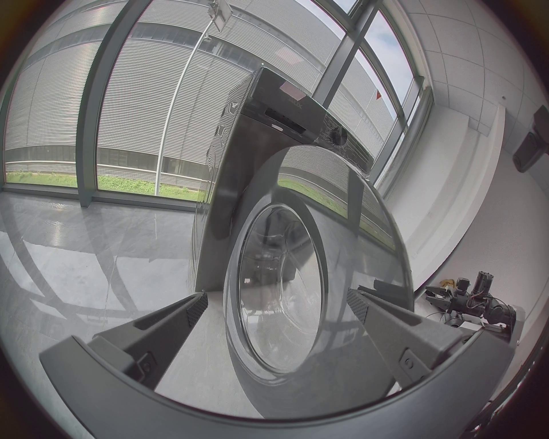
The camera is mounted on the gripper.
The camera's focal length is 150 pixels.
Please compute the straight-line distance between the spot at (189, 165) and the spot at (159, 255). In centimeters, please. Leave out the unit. 65.0
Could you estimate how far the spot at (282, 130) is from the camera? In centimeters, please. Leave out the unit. 33.5
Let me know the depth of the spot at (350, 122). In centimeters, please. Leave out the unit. 124.8
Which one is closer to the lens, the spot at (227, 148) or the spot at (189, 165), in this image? spot at (227, 148)
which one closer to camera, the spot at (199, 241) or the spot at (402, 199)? spot at (199, 241)
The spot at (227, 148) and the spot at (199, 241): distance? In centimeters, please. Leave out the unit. 33.7
